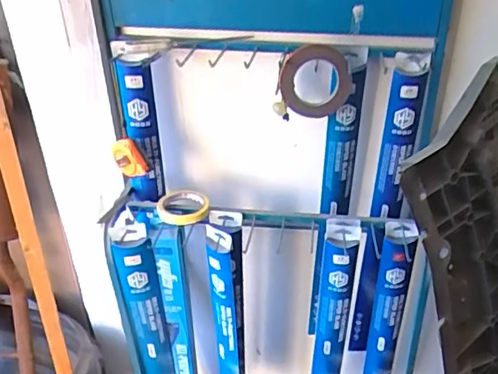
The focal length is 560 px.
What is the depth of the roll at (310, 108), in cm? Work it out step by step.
Edges: (277, 81), (351, 81)
Real span ≈ 13.1 cm
Span in the image = 351 − 277 = 74 px
Distance from the camera = focal length × real span / span in the image = 560 × 13.1 / 74 = 99.1 cm
